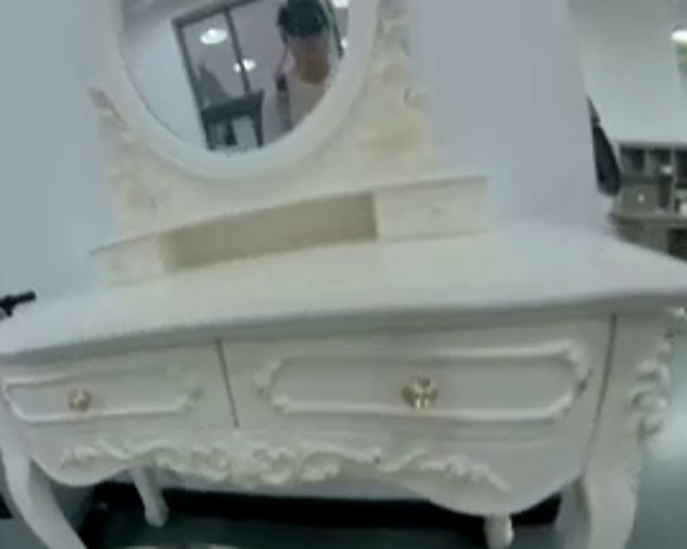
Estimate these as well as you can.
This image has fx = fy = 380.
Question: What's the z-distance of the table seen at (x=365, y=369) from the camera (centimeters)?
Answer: Roughly 34.8 centimeters

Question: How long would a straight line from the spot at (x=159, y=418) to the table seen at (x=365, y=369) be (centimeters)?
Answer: Roughly 24.0 centimeters

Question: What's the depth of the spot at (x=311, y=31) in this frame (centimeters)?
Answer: Roughly 66.3 centimeters

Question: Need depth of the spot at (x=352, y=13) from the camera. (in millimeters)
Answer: Roughly 632 millimeters

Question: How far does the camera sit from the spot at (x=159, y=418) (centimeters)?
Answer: Roughly 38.0 centimeters

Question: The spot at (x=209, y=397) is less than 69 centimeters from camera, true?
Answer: Yes

